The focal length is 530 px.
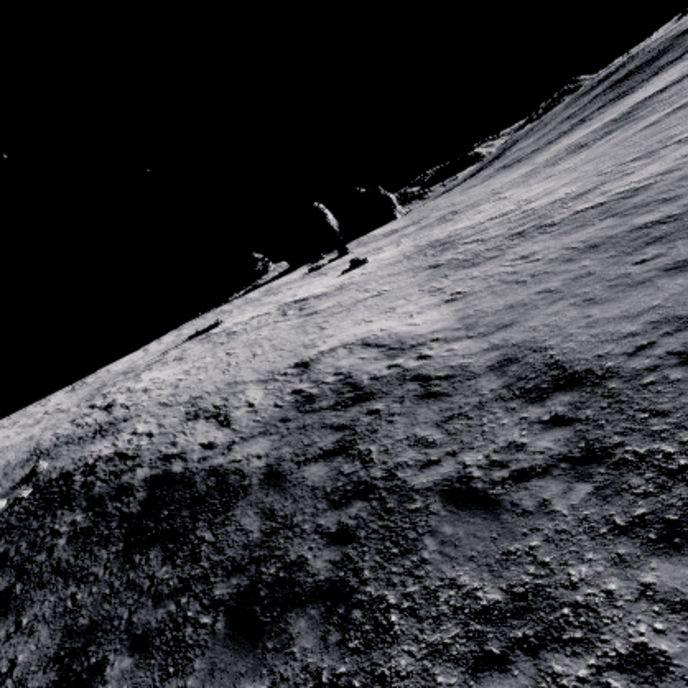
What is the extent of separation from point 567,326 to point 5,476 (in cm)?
2272

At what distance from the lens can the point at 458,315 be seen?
1557 cm

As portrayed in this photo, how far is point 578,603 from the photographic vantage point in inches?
199

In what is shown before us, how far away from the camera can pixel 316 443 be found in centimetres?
1261

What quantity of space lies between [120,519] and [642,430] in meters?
13.2

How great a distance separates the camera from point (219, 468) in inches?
560

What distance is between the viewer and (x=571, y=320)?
10.9m

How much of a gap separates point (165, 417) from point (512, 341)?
13.9m

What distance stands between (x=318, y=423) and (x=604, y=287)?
7.63 meters

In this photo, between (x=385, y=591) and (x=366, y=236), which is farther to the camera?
(x=366, y=236)

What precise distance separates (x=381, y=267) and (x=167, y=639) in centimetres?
2606

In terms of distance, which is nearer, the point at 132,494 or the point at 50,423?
the point at 132,494

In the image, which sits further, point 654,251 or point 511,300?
point 511,300

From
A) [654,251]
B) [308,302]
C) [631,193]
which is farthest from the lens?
[308,302]

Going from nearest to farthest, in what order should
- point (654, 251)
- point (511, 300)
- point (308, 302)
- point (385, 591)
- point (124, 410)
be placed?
point (385, 591)
point (654, 251)
point (511, 300)
point (124, 410)
point (308, 302)

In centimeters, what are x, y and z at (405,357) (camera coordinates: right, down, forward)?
(176, 43, 1448)

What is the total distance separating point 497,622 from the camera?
17.9 ft

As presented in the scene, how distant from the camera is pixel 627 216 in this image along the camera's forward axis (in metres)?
15.0

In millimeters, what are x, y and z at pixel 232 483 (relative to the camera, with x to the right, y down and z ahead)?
(-2682, 3476, 13130)

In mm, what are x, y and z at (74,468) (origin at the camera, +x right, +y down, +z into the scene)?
(-9514, 4558, 19820)

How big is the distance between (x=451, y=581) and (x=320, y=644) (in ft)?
6.73

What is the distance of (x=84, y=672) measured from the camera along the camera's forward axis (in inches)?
375

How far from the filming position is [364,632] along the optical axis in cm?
658
